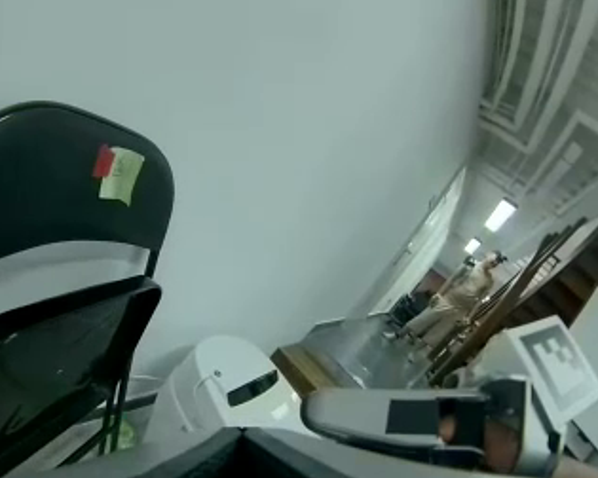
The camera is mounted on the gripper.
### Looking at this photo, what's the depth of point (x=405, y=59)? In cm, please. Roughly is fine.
102 cm.

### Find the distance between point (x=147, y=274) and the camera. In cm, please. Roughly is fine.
58 cm.

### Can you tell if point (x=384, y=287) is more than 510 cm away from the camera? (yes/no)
No.

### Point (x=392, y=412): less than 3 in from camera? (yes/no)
No.

